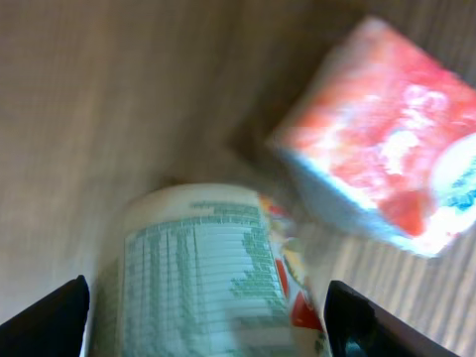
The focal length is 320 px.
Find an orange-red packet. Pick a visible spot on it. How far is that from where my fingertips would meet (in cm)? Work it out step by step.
Where the fingertips would meet: pixel (205, 295), depth ≈ 9.5 cm
Orange-red packet: pixel (404, 149), depth ≈ 11.4 cm
Forward = object depth - fingertip depth = 11.4 - 9.5 = 1.9 cm
Right of the fingertips ≈ 7.1 cm
Down from the fingertips ≈ -4.5 cm
Distance = sqrt(forward^2 + right^2 + down^2) = sqrt(1.9^2 + 7.1^2 + (-4.5)^2) = 8.6 cm
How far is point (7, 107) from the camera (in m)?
0.146
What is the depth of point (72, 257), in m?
0.150
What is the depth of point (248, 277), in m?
0.068
